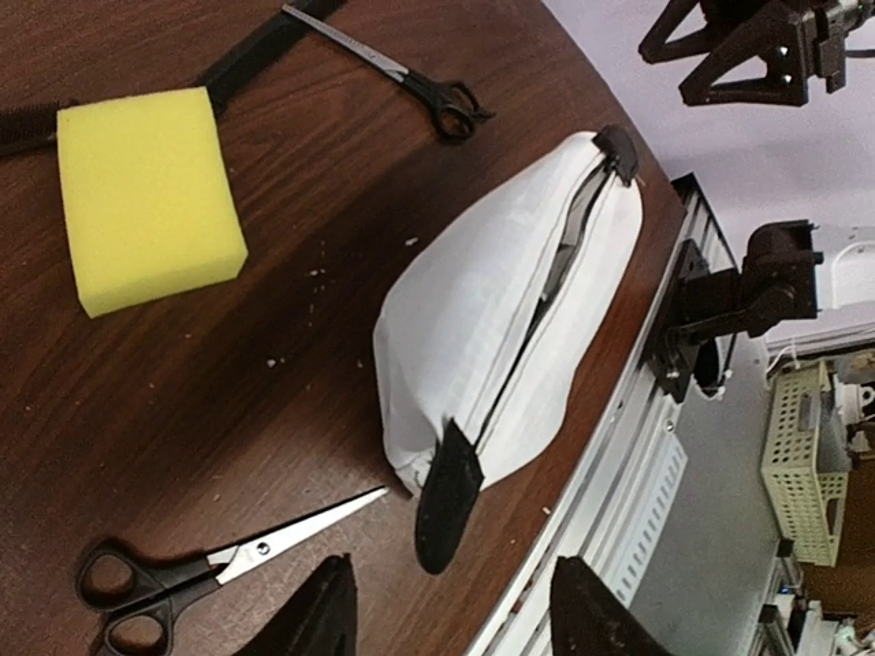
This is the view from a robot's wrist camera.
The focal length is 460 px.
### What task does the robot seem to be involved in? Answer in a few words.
Handling or packing items on a table

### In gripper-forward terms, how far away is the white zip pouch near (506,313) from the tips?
Approx. 8.0 centimeters

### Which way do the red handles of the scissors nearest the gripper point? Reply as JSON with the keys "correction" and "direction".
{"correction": "The handles are black, not red", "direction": "toward the lower left"}

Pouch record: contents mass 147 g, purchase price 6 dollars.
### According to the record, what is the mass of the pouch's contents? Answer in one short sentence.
The pouch's contents have a mass of 147 g.

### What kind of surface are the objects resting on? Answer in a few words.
A dark brown wood-grain tabletop

